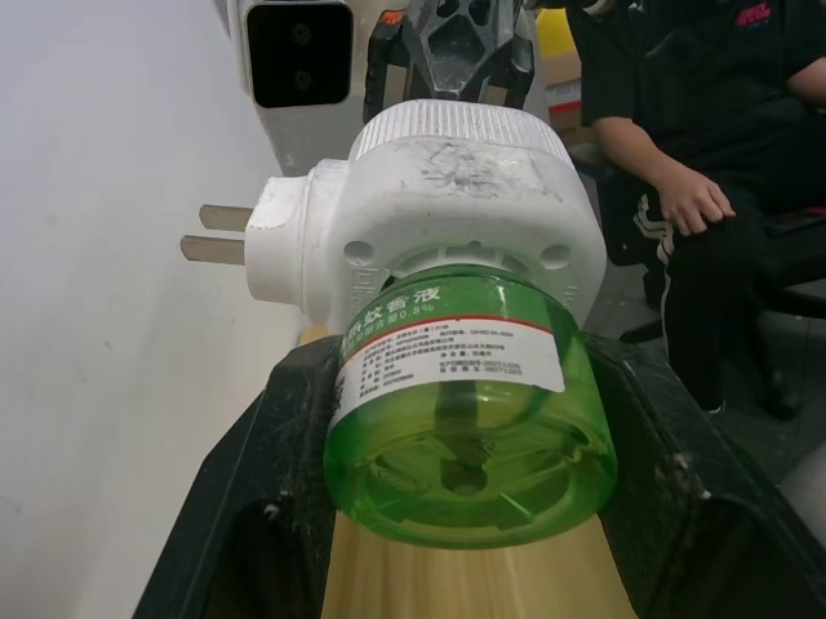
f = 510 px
The breadth of the green liquid bottle is about 3.6 centimeters.
